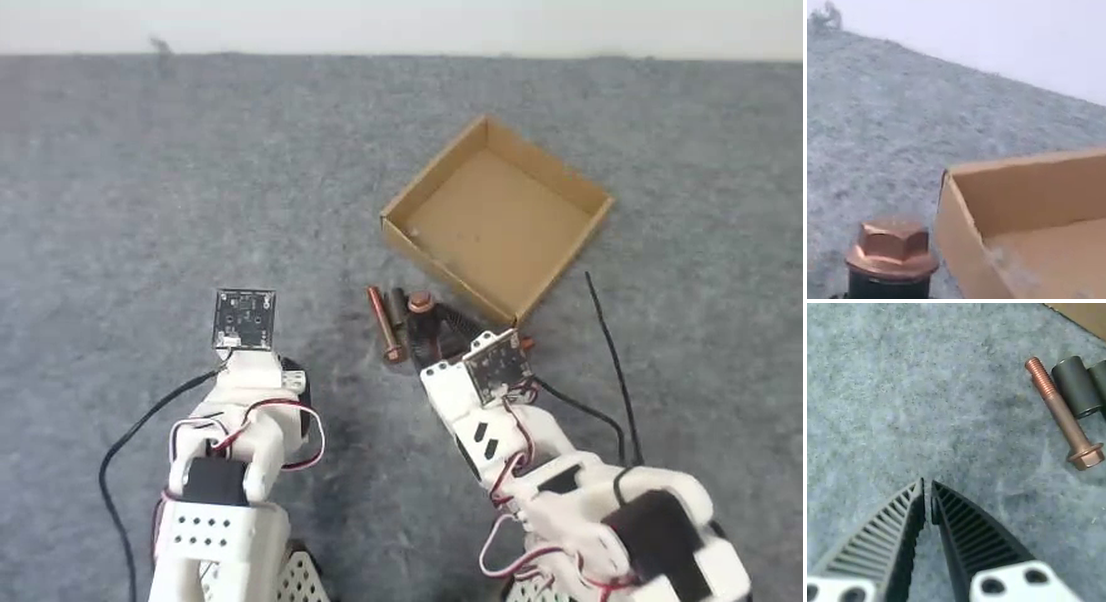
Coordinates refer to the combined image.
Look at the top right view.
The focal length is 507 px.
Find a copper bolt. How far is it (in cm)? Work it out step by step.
Location: (892, 251)
Edges: (851, 249), (929, 249)
Size in pixels = 929 − 851 = 78 px
Actual size ≈ 1.7 cm
Distance from the camera = focal length × actual size ÷ size in pixels = 507 × 1.7 ÷ 78 = 11.0 cm
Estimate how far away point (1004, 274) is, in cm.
18.3
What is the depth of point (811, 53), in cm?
46.1
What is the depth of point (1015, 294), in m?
0.17
